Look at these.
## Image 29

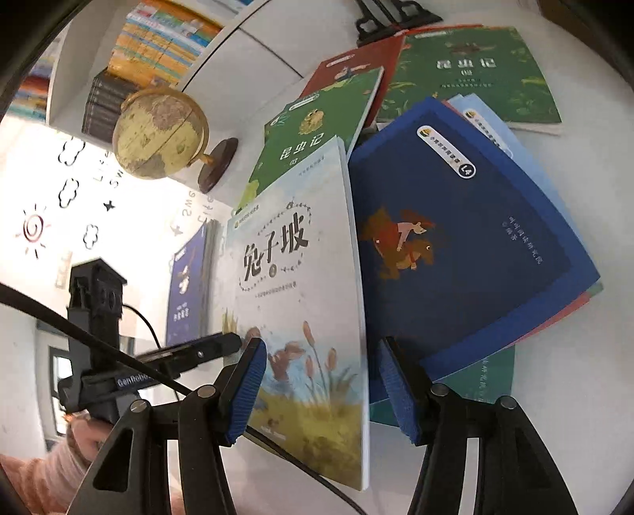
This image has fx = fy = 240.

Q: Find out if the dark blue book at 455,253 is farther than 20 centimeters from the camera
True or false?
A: False
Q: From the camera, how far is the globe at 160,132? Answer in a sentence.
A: The estimated depth of the globe at 160,132 from the camera is 28.7 centimeters.
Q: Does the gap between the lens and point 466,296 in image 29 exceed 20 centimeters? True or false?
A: False
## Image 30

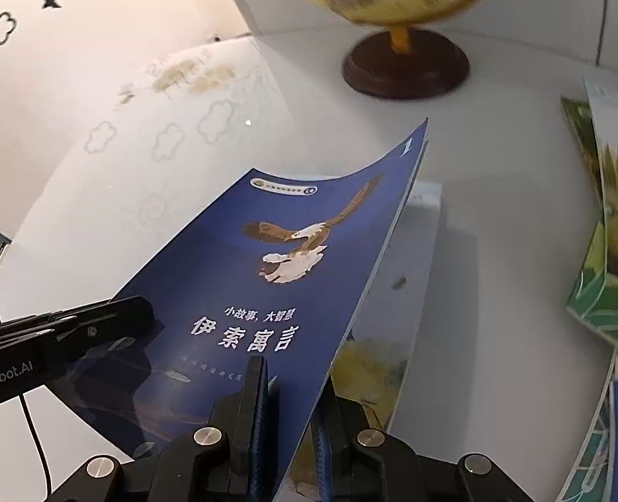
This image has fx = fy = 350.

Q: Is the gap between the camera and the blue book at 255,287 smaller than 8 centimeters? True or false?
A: False
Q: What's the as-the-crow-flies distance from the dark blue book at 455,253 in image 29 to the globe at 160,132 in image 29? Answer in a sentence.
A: The Euclidean distance from the dark blue book at 455,253 in image 29 to the globe at 160,132 in image 29 measures 44.5 centimeters.
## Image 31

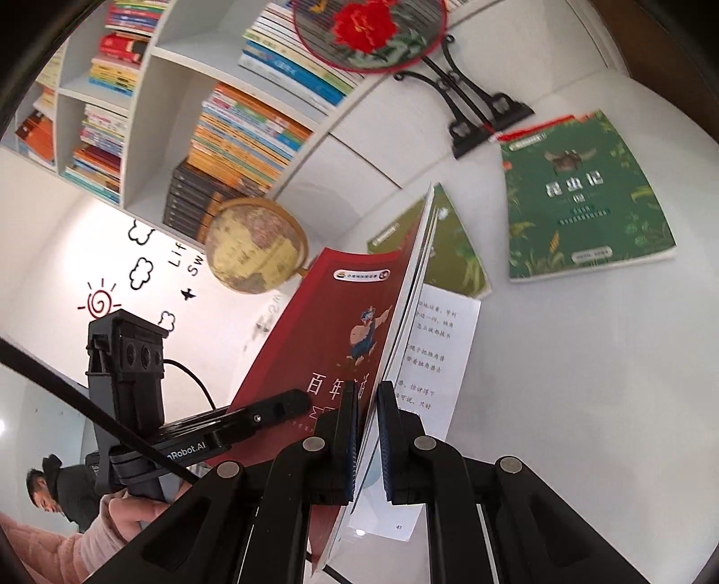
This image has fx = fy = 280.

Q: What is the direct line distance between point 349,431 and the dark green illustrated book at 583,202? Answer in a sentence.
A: From point 349,431 to the dark green illustrated book at 583,202 it is 27.0 centimeters.
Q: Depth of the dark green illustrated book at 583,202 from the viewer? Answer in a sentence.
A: The z-distance from the camera to the dark green illustrated book at 583,202 is 17.7 centimeters.
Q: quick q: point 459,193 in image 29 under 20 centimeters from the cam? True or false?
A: True
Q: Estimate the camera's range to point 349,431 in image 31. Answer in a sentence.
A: Relative to the camera, point 349,431 in image 31 sits at a depth of 9.0 centimeters.
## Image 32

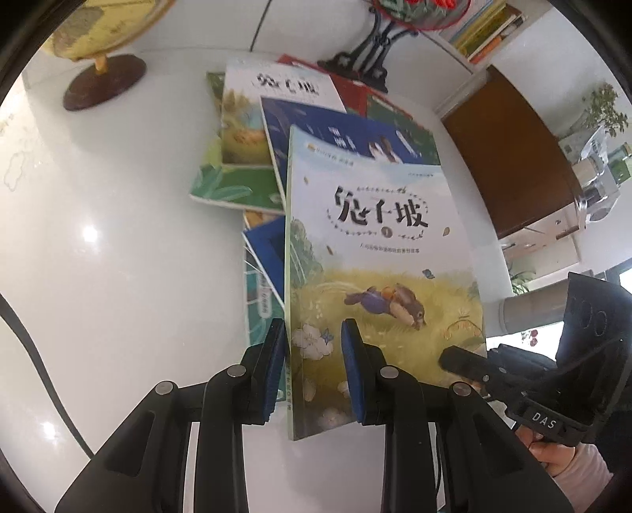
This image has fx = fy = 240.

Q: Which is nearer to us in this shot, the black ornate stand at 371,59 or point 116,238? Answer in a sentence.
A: Of the black ornate stand at 371,59 and point 116,238, the shallower in depth is point 116,238.
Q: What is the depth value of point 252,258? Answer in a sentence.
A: Point 252,258 is at a depth of 18.0 centimeters.
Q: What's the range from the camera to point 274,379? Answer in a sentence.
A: The camera is separated from point 274,379 by 8.2 centimeters.
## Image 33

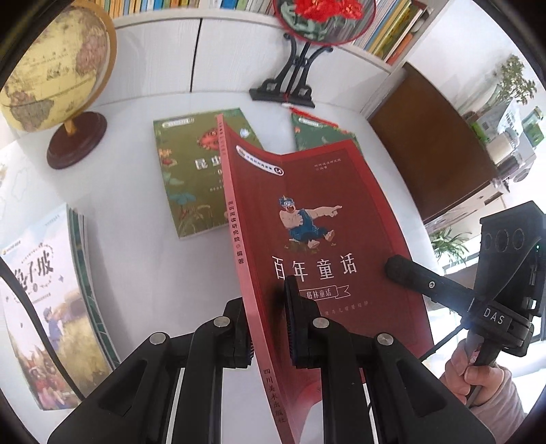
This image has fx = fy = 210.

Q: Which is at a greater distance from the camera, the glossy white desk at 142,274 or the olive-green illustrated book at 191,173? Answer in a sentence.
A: Measured from the camera, the farther of the glossy white desk at 142,274 and the olive-green illustrated book at 191,173 is the olive-green illustrated book.
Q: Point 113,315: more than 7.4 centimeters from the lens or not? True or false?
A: True
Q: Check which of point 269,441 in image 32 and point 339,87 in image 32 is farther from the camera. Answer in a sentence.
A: Depth comparison of point 269,441 in image 32 and point 339,87 in image 32: the farther is point 339,87 in image 32.
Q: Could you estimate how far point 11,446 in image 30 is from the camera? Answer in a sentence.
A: Point 11,446 in image 30 appears at a camera distance of 23.3 centimeters.
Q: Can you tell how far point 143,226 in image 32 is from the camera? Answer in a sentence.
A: By my estimate, point 143,226 in image 32 is 16.4 centimeters from the camera.
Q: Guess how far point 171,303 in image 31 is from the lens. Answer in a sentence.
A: The depth of point 171,303 in image 31 is 151.1 centimeters.
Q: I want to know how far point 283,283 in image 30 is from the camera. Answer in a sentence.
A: In camera coordinates, point 283,283 in image 30 has a depth of 18.3 centimeters.
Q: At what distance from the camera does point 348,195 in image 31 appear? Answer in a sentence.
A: Seen from the camera, point 348,195 in image 31 lies at a depth of 51.0 centimeters.
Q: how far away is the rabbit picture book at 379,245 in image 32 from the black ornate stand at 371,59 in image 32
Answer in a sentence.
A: The distance of the black ornate stand at 371,59 in image 32 from the rabbit picture book at 379,245 in image 32 is about 40.6 centimeters.
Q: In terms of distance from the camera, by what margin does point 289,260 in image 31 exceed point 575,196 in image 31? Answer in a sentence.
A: The front-to-back separation from point 575,196 in image 31 back to point 289,260 in image 31 is 30.0 centimeters.
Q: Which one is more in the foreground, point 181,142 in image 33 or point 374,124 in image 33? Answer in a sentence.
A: Of point 181,142 in image 33 and point 374,124 in image 33, the shallower in depth is point 181,142 in image 33.
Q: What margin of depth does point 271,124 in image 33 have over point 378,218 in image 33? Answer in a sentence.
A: Point 271,124 in image 33 sits deeper in the scene than point 378,218 in image 33, by 20.7 centimeters.
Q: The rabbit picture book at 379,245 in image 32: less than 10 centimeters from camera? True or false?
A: False
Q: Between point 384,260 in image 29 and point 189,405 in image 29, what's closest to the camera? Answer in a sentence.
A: Comparing point 384,260 in image 29 with point 189,405 in image 29, the nearer to the camera is point 189,405 in image 29.
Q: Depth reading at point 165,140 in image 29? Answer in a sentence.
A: Relative to the camera, point 165,140 in image 29 sits at a depth of 30.3 centimeters.
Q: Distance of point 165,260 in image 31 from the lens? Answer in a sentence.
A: Point 165,260 in image 31 appears at a camera distance of 154.9 centimeters.
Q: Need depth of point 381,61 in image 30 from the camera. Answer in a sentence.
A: Relative to the camera, point 381,61 in image 30 sits at a depth of 32.1 centimeters.
